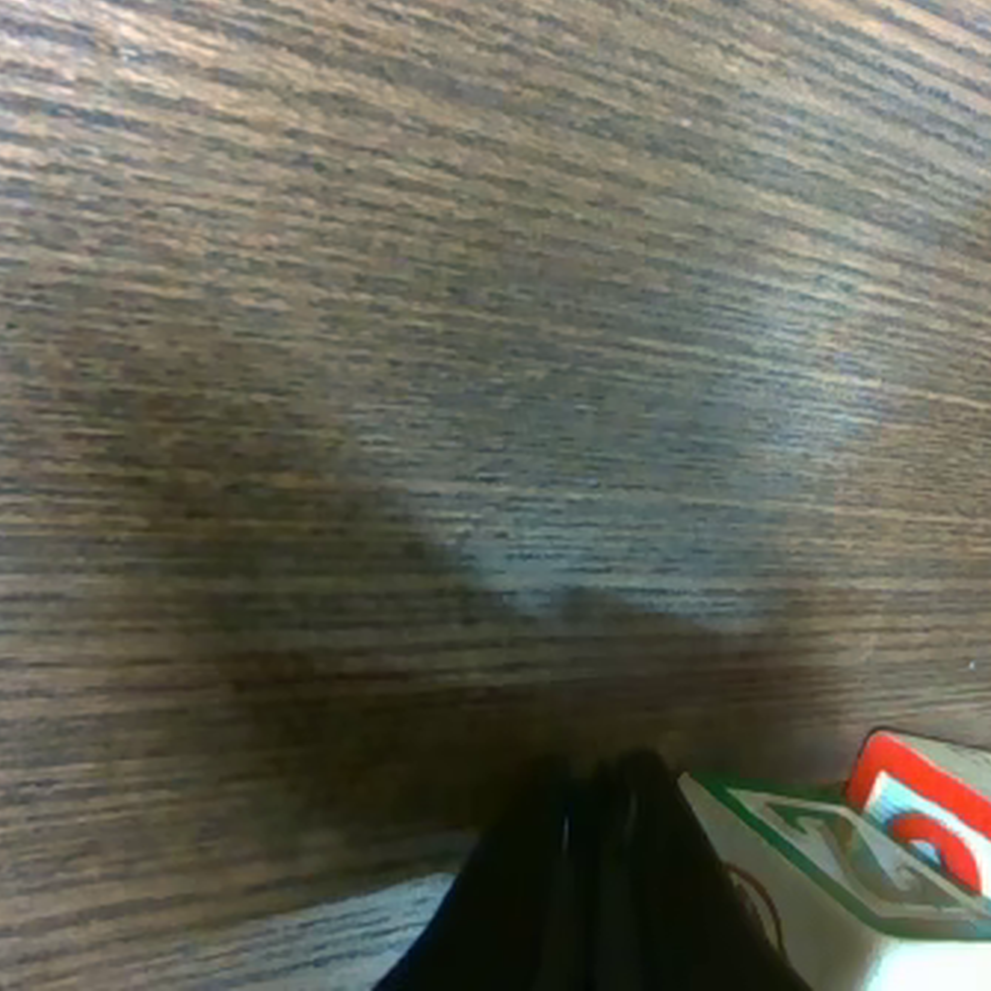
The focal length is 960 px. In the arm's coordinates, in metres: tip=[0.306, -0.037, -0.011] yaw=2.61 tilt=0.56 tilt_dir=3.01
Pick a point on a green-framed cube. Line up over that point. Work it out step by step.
Green-framed cube: at (838, 880)
Where the gripper would land: (567, 775)
Offset right in the image ≈ 0.019 m
Offset up in the image ≈ -0.006 m
Image right, in the arm's axes = (cos(yaw), sin(yaw)) = (cos(2.61), sin(2.61)) = (-0.862, 0.507)
Image up, in the arm's axes = (-sin(yaw), cos(yaw)) = (-0.507, -0.862)
Move = offset right * image right + offset up * image up = 0.019 * (-0.862, 0.507) + (-0.006) * (-0.507, -0.862) = (-0.013, 0.015) m
Target = tip + move = (0.306, -0.037) + (-0.013, 0.015) = (0.293, -0.022) m
Length of the move = sqrt((-0.013)^2 + 0.015^2) = 0.01985 m
Lined up before the move (within 0.02 m)? 0.01985 < 0.02, so yes
